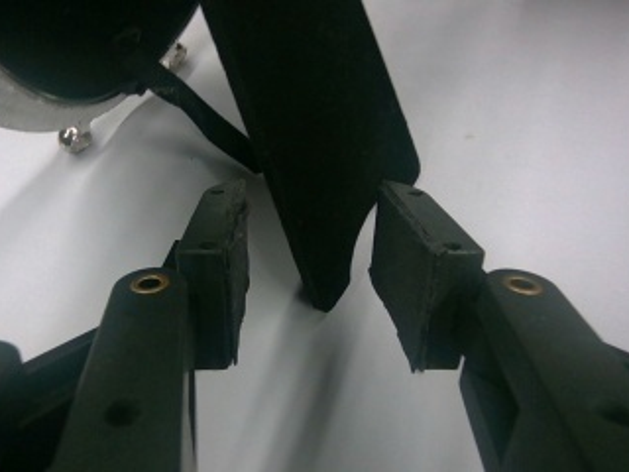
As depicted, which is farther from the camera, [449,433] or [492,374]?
[449,433]

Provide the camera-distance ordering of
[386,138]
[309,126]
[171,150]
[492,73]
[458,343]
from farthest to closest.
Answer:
[492,73]
[171,150]
[386,138]
[309,126]
[458,343]

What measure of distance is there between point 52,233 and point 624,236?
19.3 cm

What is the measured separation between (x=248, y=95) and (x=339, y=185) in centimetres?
3.9

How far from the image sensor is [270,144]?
0.103 metres

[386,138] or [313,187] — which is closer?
[313,187]

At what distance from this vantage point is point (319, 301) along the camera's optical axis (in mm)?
125

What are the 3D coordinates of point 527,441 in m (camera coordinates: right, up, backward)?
(0.029, -0.028, -0.059)

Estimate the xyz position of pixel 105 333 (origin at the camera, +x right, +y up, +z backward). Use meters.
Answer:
(-0.031, -0.014, -0.060)

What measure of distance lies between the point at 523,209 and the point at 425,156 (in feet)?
0.128

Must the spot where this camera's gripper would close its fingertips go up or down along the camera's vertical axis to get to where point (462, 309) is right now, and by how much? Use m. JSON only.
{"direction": "down", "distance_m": 0.019}

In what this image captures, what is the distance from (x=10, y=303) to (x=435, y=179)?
0.147 meters

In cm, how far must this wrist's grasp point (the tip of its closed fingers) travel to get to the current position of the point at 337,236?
2.1

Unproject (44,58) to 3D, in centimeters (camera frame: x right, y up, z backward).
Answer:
(-7.1, 4.7, -10.7)

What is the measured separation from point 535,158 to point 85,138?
170 millimetres

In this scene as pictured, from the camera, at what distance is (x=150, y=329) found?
6.1 centimetres

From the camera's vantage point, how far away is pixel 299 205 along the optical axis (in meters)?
0.113

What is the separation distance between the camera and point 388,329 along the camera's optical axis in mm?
128

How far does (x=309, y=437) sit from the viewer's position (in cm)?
11.2

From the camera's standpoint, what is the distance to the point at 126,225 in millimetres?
141

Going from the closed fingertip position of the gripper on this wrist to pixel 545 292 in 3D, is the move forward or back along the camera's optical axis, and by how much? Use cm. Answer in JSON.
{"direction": "back", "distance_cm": 3.2}

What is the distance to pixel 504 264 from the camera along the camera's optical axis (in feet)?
0.465

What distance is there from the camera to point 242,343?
0.123 meters

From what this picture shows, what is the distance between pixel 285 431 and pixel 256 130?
0.078 meters

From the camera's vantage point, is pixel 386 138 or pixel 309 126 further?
pixel 386 138

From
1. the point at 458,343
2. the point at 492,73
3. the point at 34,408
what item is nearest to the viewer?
the point at 34,408

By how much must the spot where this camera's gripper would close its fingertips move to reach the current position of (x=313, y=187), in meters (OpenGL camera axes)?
(0.002, 0.008, -0.009)
